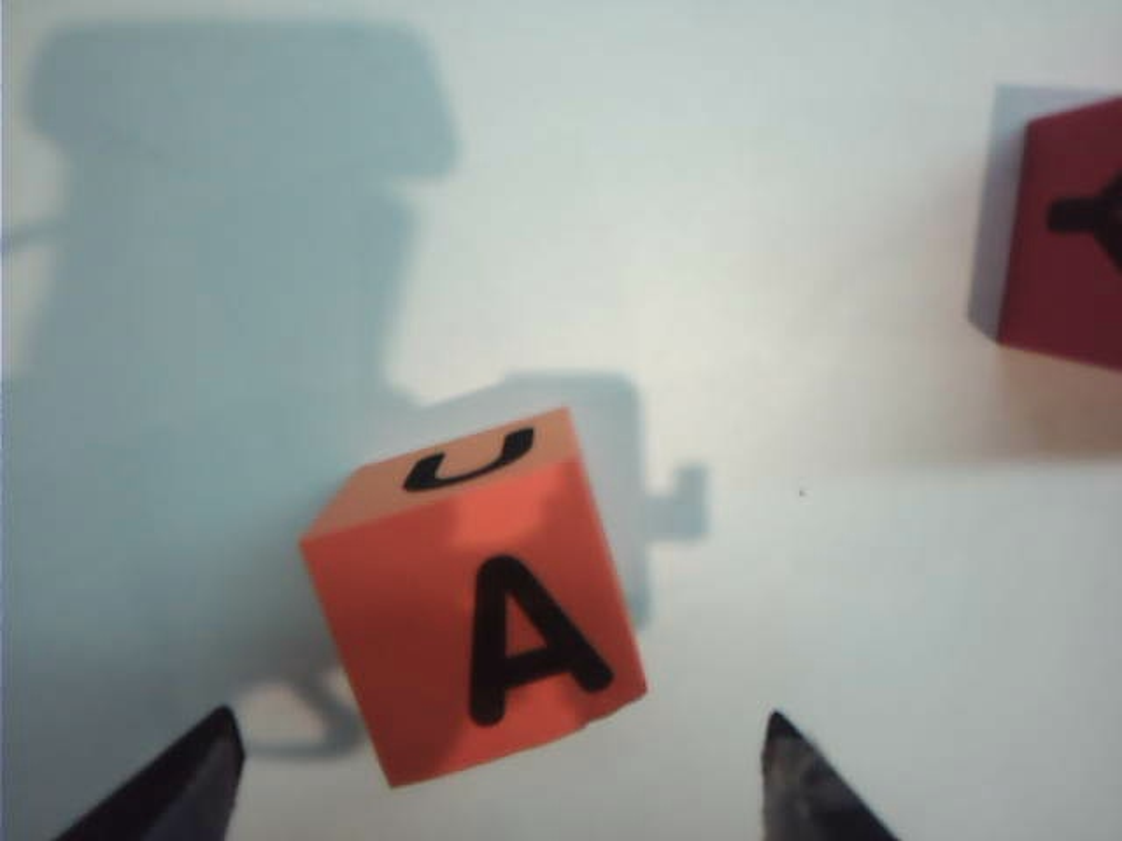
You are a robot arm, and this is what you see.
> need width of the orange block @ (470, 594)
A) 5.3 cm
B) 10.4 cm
A)
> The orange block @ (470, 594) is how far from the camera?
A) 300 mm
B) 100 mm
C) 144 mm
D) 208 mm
C)
